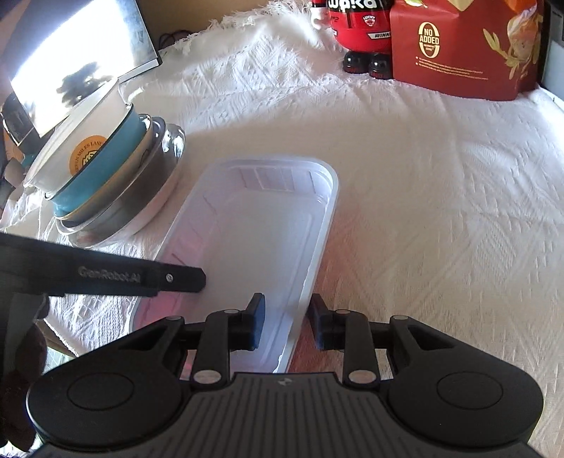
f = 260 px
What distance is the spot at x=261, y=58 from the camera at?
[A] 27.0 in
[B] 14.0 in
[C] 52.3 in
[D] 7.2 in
[B] 14.0 in
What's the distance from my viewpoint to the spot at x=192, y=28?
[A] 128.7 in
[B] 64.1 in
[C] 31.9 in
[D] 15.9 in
[D] 15.9 in
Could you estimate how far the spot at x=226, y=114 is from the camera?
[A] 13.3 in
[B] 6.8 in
[A] 13.3 in
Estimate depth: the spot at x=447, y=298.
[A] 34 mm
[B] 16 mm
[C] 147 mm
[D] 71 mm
[C] 147 mm
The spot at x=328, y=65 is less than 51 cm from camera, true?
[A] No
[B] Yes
[B] Yes
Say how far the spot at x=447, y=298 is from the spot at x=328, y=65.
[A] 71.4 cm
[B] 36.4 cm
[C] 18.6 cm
[B] 36.4 cm
